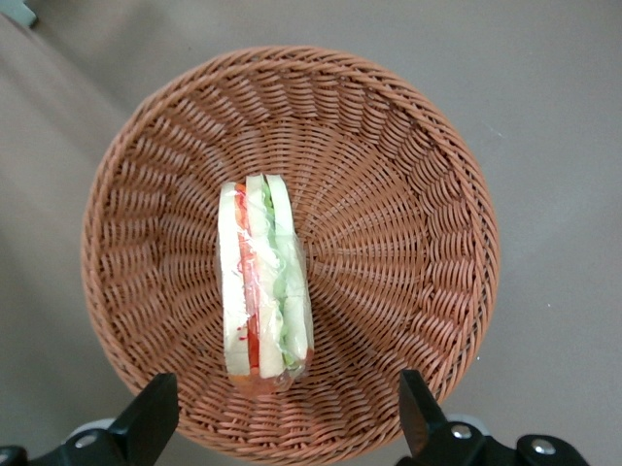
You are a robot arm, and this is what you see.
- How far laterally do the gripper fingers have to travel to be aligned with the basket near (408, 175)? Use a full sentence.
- The left/right displacement of the basket near (408, 175) relative to the tool tip is 8.7 cm to the right.
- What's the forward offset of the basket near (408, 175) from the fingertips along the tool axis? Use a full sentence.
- The gripper's remaining advance to be level with the basket near (408, 175) is 14.6 cm.
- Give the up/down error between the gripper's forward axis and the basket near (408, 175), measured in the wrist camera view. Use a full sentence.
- Relative to where the jaws point in the wrist view, the basket near (408, 175) is 7.9 cm up.
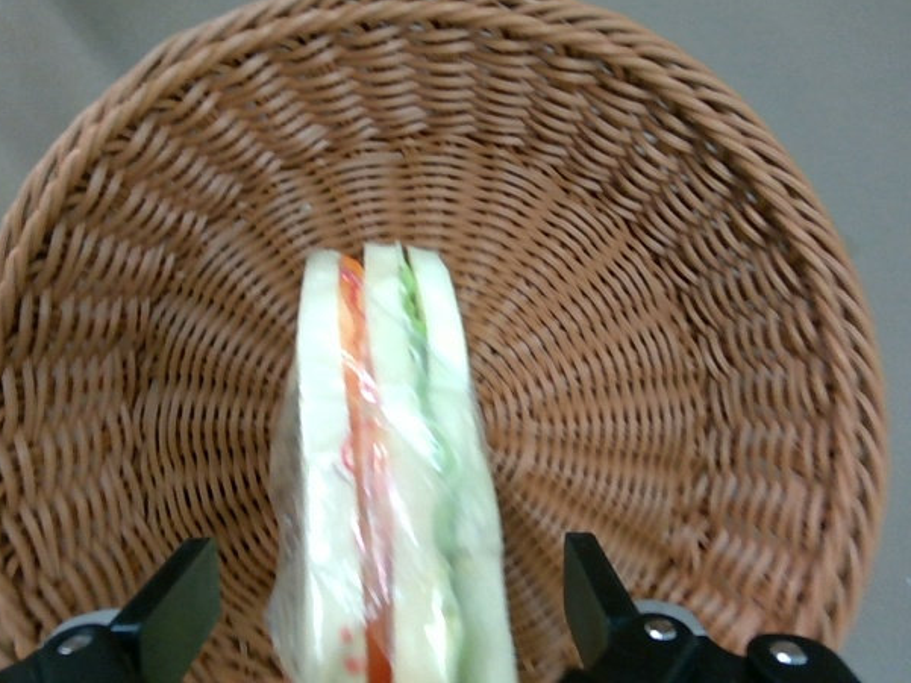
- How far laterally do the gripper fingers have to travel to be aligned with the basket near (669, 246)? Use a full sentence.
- The left/right displacement of the basket near (669, 246) relative to the tool tip is 10.3 cm to the right.
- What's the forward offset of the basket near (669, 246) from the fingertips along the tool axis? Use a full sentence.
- The gripper's remaining advance to be level with the basket near (669, 246) is 7.1 cm.
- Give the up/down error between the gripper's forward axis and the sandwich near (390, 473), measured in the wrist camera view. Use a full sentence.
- Relative to where the jaws point in the wrist view, the sandwich near (390, 473) is 2.0 cm up.
